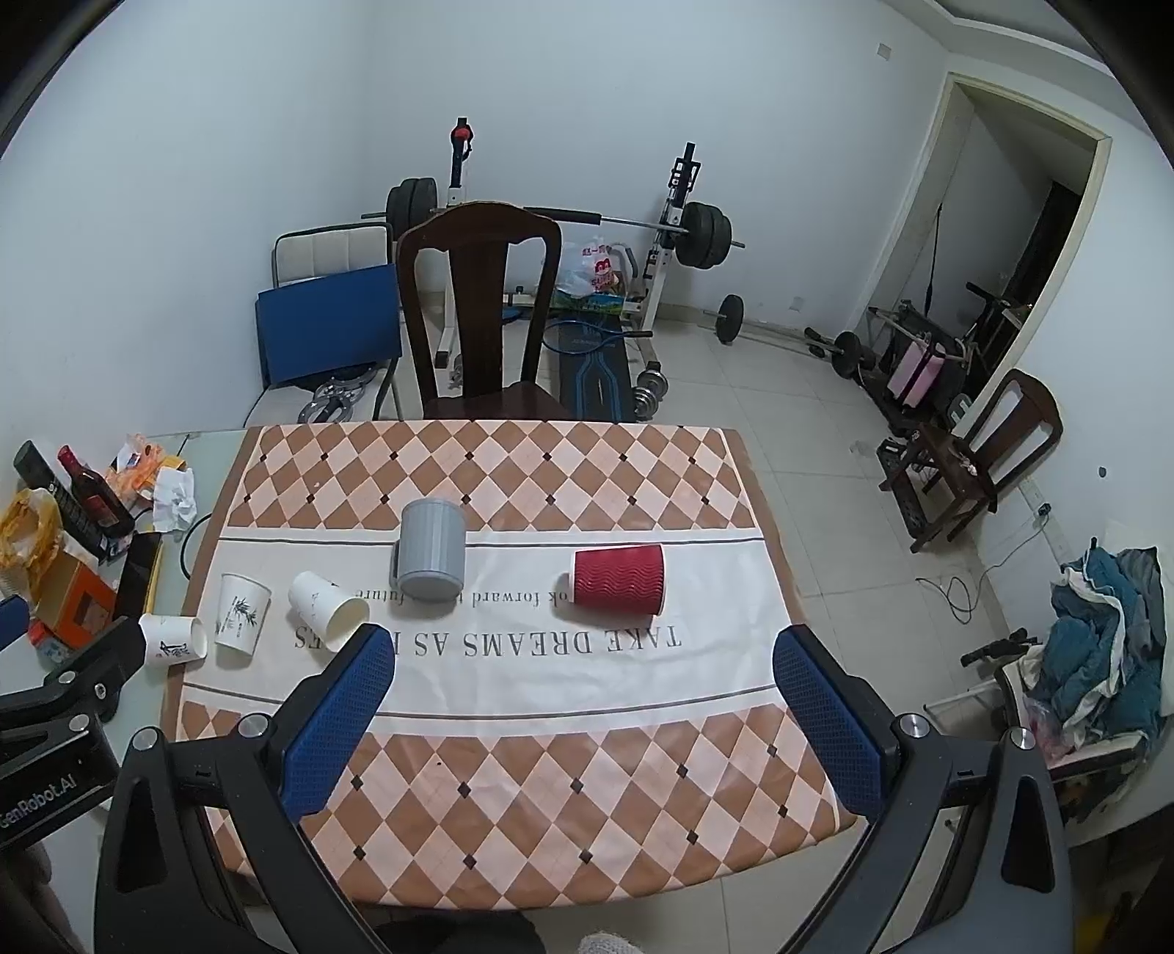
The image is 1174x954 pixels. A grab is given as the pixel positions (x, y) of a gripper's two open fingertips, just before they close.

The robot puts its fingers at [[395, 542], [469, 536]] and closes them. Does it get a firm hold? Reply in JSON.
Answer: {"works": true}

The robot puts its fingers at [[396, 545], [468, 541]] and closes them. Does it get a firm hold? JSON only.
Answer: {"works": true}

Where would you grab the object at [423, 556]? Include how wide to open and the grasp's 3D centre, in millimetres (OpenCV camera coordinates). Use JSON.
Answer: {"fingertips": [[395, 549], [470, 547]], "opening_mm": 90, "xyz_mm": [-177, 59, 508]}

